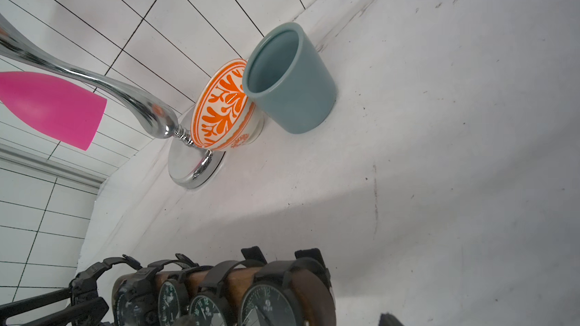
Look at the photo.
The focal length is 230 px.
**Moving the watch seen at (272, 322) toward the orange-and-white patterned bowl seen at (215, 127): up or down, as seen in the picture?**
Up

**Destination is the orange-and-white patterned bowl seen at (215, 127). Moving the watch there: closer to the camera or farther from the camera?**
Farther

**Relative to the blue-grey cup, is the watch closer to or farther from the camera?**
Closer

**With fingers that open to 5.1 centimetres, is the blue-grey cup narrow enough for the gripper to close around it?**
No

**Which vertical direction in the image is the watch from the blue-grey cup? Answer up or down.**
Down

